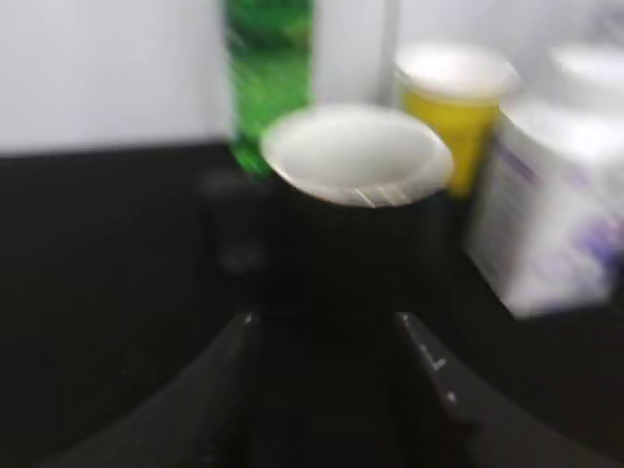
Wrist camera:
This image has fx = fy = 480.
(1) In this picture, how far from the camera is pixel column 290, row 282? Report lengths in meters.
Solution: 0.261 m.
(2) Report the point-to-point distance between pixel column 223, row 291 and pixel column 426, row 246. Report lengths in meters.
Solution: 0.121 m.
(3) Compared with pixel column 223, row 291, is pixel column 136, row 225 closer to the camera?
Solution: No.
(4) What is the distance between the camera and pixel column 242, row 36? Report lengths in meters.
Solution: 0.289 m.
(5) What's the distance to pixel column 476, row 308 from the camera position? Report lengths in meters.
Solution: 0.246 m.
